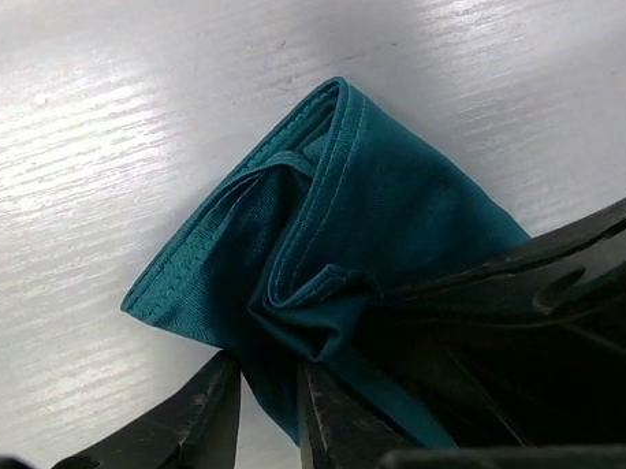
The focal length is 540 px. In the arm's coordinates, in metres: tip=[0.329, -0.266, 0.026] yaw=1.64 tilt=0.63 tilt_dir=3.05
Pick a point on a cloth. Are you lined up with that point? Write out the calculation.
Cloth: pixel (342, 207)
Going straight down, the gripper lands at: (268, 361)
Error right in the picture ~ 0.018 m
Error up in the picture ~ 0.043 m
Picture right, in the arm's axes = (cos(yaw), sin(yaw)) = (cos(1.64), sin(1.64)) = (-0.069, 0.998)
Picture up, in the arm's axes = (-sin(yaw), cos(yaw)) = (-0.998, -0.069)
Move = error right * picture right + error up * picture up = 0.018 * (-0.069, 0.998) + 0.043 * (-0.998, -0.069) = (-0.044, 0.015) m
Goal = tip + move = (0.329, -0.266) + (-0.044, 0.015) = (0.285, -0.251) m
Distance to move = sqrt((-0.044)**2 + 0.015**2) = 0.046 m
Lined up (within 0.02 m)? 0.046 >= 0.02, so no
